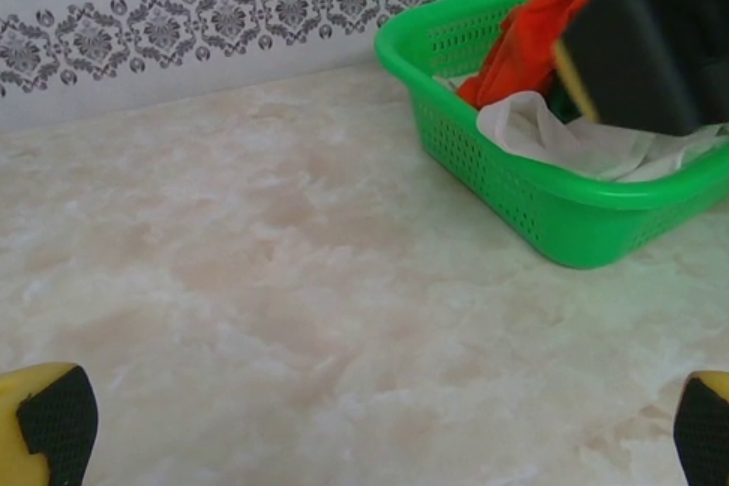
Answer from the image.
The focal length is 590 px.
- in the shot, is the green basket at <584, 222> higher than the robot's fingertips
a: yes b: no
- a: yes
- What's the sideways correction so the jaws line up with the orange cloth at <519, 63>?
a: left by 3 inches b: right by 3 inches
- b: right by 3 inches
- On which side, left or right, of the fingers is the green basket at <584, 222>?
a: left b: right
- b: right
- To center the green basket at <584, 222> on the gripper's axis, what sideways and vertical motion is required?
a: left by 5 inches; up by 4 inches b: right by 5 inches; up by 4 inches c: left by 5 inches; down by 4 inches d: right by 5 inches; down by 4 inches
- d: right by 5 inches; down by 4 inches
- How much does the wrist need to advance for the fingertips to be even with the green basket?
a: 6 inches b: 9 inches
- b: 9 inches
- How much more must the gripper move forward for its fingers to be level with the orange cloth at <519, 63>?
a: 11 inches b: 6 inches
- a: 11 inches
